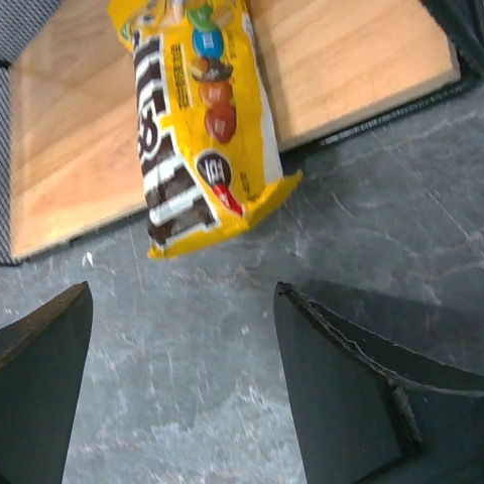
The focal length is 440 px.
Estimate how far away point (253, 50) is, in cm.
14.9
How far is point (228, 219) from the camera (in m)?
0.132
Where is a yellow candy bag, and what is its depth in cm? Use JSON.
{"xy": [216, 184], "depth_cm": 13.0}
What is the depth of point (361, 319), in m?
0.138
